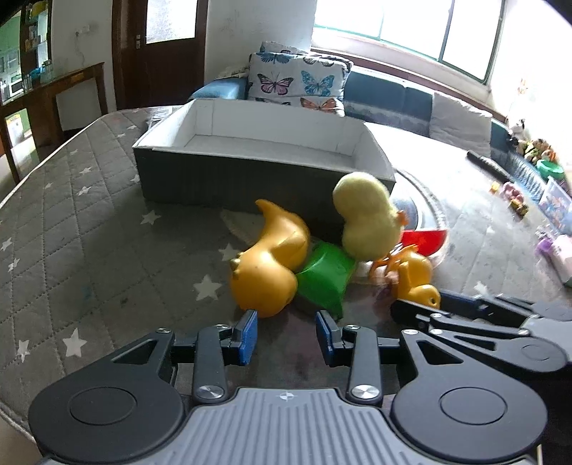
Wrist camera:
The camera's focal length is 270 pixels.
1. Given the large yellow rubber duck at x=272, y=265 and the red bowl at x=425, y=239, return the one farther from the camera.
the red bowl
2. The plush chick at x=365, y=218 and the dark remote at x=490, y=167: which is further from the camera?
the dark remote
3. Depth of the small rubber duck at x=418, y=279 from the viewer? Round it.
0.21 m
4. How much farther from the camera is the spot at x=414, y=183 than the spot at x=333, y=258? Round it.
0.18 m
5. Which is further into the scene, the green block at x=325, y=275 or the spot at x=426, y=218?
the spot at x=426, y=218
6. Next, the distance between the dark remote at x=490, y=167 and the large yellow rubber duck at x=272, y=265. Round it.
0.71 m
